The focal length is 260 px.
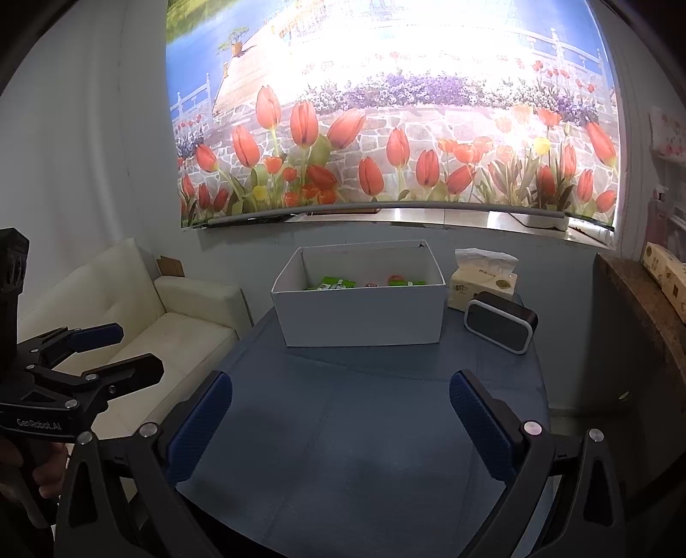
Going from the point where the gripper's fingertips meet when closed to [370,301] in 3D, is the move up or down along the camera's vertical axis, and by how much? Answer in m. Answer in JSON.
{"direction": "up", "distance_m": 0.028}

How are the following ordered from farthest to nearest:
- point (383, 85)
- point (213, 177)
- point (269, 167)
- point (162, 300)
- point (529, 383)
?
point (162, 300)
point (213, 177)
point (269, 167)
point (383, 85)
point (529, 383)

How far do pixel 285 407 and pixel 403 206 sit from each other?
1.742ft

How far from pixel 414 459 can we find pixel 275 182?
728 mm

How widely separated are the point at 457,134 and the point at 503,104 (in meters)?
0.153

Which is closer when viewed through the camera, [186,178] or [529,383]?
[529,383]

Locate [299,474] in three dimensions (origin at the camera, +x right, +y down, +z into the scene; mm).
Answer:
(-48, 221, 271)

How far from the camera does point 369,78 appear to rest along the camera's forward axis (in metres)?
0.463

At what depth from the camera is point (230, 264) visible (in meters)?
0.985

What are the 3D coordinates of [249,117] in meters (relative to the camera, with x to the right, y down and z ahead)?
(-0.252, -0.507, 0.591)

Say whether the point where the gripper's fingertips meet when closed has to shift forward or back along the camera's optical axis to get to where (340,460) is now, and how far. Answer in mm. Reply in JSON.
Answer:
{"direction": "forward", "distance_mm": 157}

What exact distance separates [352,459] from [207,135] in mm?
929

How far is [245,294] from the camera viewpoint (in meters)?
1.038

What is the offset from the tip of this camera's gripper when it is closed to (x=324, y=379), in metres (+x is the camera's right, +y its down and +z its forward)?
(-0.023, 0.097, 0.281)

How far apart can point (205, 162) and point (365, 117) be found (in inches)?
21.15

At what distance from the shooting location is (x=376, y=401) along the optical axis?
36.0cm

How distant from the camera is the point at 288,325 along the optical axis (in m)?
0.461

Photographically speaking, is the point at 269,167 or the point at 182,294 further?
the point at 182,294

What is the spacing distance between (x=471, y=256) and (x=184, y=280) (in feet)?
4.002

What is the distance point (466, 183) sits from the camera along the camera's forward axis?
0.545 meters

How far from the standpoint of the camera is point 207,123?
643 mm

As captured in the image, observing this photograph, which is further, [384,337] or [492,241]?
[492,241]

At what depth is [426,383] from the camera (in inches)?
14.72

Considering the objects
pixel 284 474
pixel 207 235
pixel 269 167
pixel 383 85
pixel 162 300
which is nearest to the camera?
pixel 284 474

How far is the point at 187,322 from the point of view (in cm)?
108.7

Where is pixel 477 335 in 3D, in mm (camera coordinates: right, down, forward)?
(262, 73, 442)

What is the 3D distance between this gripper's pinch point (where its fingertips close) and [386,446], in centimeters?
23.6
